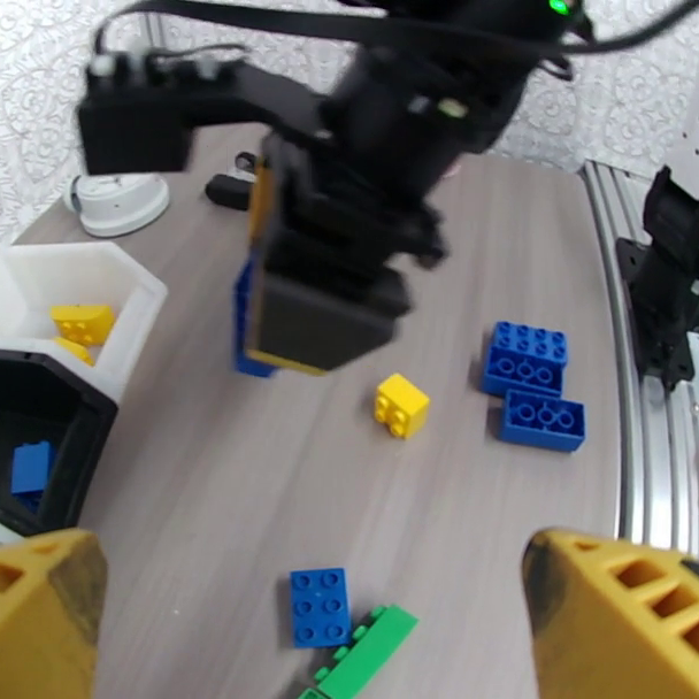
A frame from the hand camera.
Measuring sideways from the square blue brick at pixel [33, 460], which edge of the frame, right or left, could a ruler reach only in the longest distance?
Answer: right
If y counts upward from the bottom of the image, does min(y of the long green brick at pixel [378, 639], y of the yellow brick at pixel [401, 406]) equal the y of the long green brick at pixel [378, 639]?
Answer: yes
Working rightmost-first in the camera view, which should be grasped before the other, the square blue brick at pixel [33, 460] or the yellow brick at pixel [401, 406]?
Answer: the yellow brick
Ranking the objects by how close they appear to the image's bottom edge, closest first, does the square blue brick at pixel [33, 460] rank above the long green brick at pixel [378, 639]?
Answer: no
